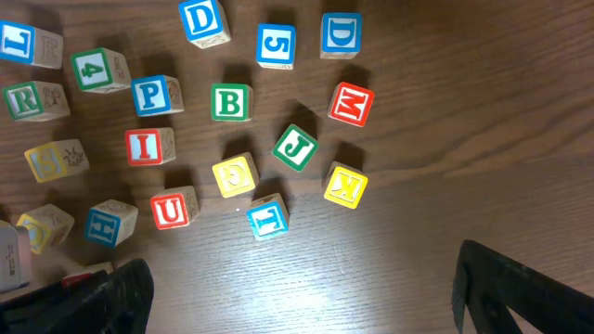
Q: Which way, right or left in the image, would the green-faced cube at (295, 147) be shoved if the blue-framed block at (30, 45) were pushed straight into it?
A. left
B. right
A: B
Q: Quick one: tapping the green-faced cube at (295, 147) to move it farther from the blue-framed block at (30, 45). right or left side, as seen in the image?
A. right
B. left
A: B
